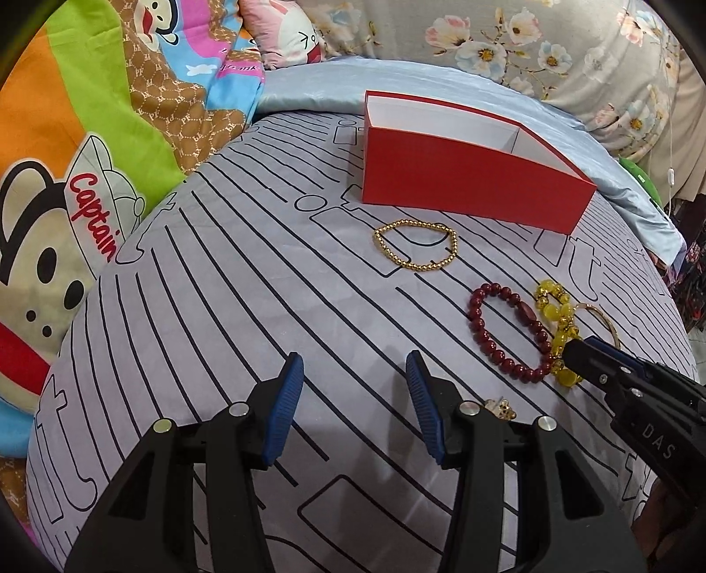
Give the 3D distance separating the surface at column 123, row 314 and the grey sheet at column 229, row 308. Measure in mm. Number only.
82
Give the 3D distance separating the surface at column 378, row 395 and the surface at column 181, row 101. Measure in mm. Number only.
435
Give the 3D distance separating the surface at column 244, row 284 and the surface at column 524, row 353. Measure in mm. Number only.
173
